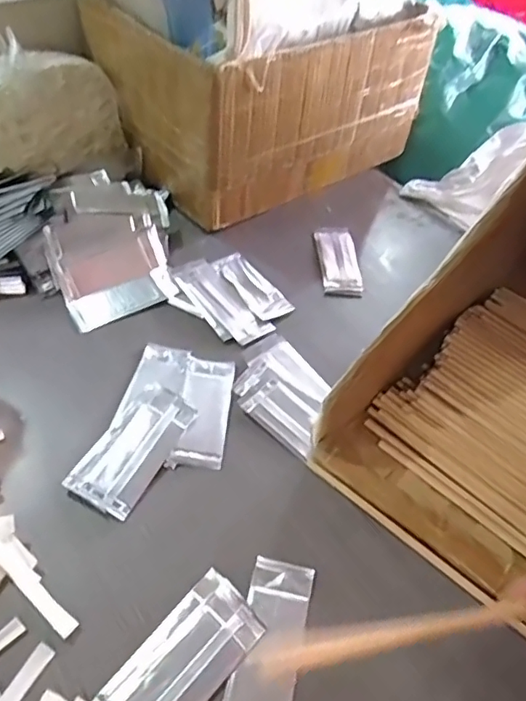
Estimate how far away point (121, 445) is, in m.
0.50
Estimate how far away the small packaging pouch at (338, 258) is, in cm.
71.1
